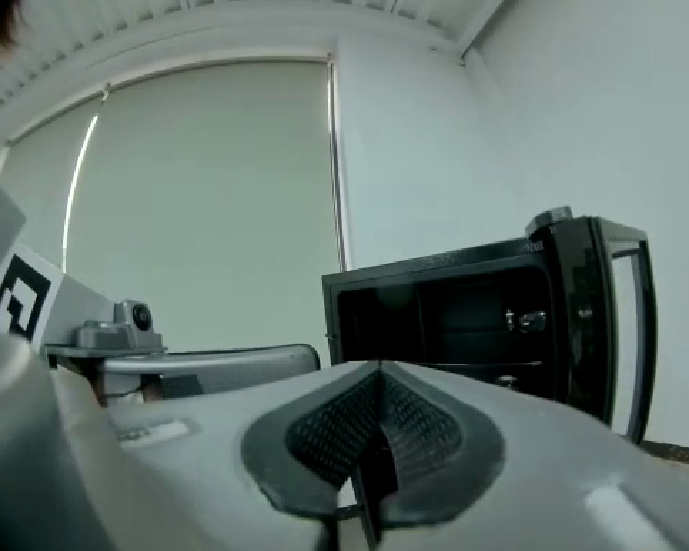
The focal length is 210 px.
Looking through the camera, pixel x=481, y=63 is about 90 cm away.
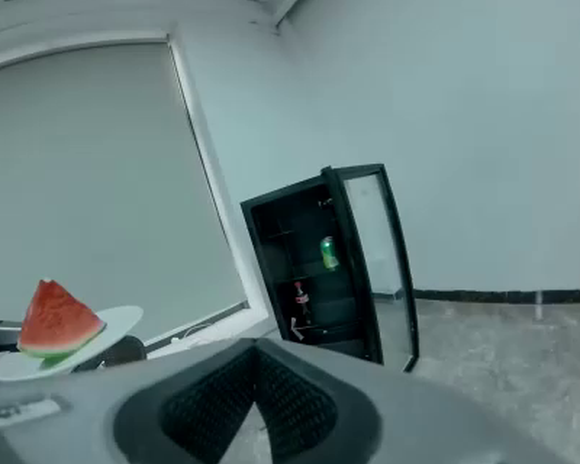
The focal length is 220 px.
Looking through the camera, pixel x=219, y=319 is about 135 cm away.
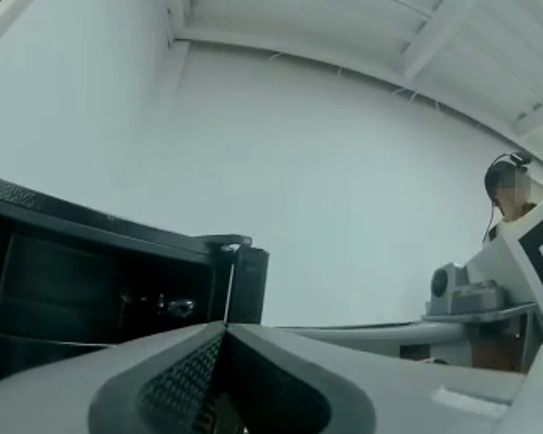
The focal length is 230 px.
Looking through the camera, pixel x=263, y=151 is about 145 cm away.
